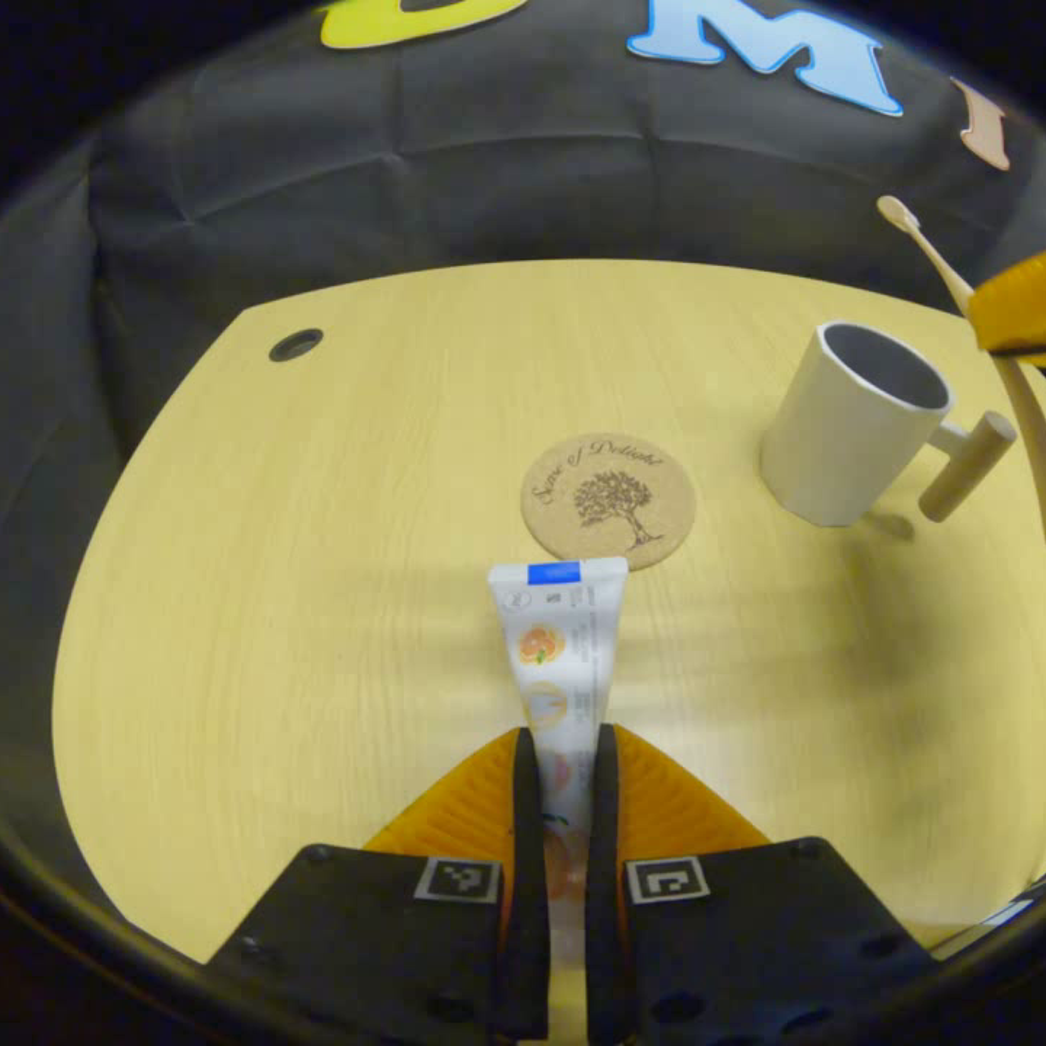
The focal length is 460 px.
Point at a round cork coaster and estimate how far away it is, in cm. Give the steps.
Pixel: (607, 496)
Opposite edges: (522, 485), (694, 512)
Size in the image = √((694 − 522)² + (512 − 485)²) = 174 px
True size ≈ 9.7 cm
Distance = focal length × true size ÷ size in the image = 460 × 9.7 ÷ 174 = 25.6 cm
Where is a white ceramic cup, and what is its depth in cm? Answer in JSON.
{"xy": [866, 404], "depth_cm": 16.6}
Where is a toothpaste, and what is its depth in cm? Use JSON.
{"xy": [557, 597], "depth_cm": 13.8}
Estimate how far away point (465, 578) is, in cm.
22.5
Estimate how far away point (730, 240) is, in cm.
50.9
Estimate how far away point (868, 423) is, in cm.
17.2
